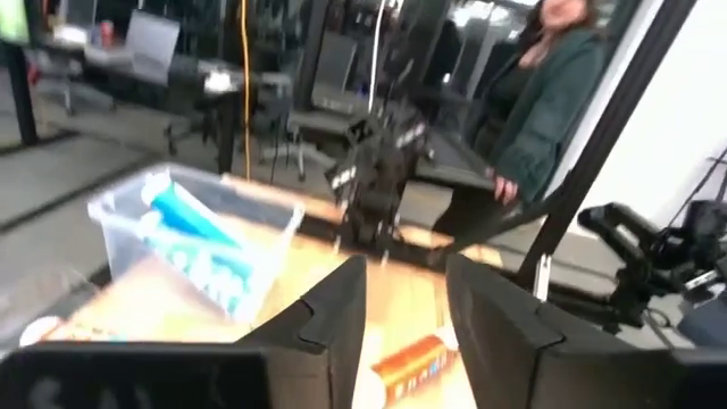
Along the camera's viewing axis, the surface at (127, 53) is 2.10m out.
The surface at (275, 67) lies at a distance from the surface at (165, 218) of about 2.85m.
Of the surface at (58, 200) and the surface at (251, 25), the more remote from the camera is the surface at (251, 25).
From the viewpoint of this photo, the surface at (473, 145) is 1.71m away.
